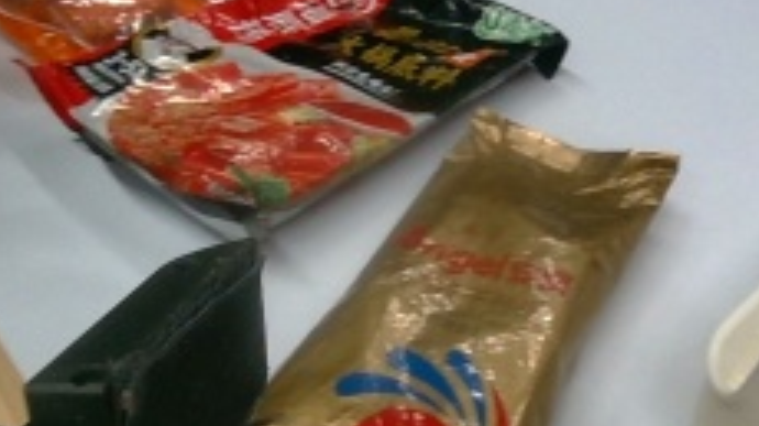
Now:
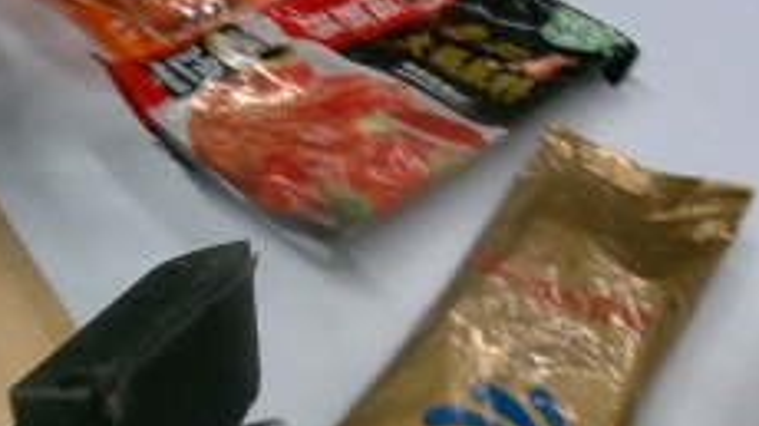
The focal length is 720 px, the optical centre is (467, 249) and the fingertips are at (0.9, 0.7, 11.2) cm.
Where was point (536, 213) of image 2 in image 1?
[460, 189]
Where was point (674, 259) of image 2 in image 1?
[598, 224]
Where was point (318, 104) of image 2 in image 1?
[244, 99]
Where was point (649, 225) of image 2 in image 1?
[576, 198]
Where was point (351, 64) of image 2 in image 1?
[280, 64]
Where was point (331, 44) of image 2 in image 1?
[260, 46]
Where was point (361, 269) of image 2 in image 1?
[281, 249]
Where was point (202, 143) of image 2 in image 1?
[122, 137]
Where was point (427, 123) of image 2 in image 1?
[353, 112]
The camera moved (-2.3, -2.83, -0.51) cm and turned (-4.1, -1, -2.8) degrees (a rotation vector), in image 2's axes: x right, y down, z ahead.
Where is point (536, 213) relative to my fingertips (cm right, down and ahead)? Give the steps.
Match in image 1: (460, 189)
Lens distortion: small
Without the rotation = (460, 189) rotated by (4.1, 1, 2.8) degrees = (477, 137)
Disparity in y = 137 − 213 = -76 px
Pixels from centre = 137 − 249 = -112 px
Depth = (focal length × move down − pixels from centre × move ahead) / disparity = (720 × (-2.83) − (-112) × (-0.51)) / (-76) = (-2037.6 − 57.12) / (-76) = -2094.72 / (-76) = 27.6 cm
Right of the camera = (x − centre x) × depth / focal length = (536 − 467) × 27.6 / 720 = 2.6 cm
Down from the camera = (y − centre y) × depth / focal length = (213 − 249) × 27.6 / 720 = -1.4 cm
Offset = (right, down, depth) − fingertips = (2.6, -1.4, 27.6) − (0.9, 0.7, 11.2) = (1.7, -2.1, 16.4) cm
Between the fingers? no
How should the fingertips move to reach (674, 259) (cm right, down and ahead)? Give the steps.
Match in image 1: (598, 224)
Lens distortion: small
Without the rotation = (598, 224) rotated by (4.1, 1, 2.8) degrees = (614, 179)
Disparity in y = 179 − 259 = -80 px
Pixels from centre = 179 − 249 = -70 px
Depth = (focal length × move down − pixels from centre × move ahead) / disparity = (720 × (-2.83) − (-70) × (-0.51)) / (-80) = (-2037.6 − 35.7) / (-80) = -2073.3 / (-80) = 25.9 cm
Right of the camera = (x − centre x) × depth / focal length = (674 − 467) × 25.9 / 720 = 7.4 cm
Down from the camera = (y − centre y) × depth / focal length = (259 − 249) × 25.9 / 720 = 0.4 cm
Offset = (right, down, depth) − fingertips = (7.4, 0.4, 25.9) − (0.9, 0.7, 11.2) = (6.5, -0.3, 14.7) cm
Between the fingers? no
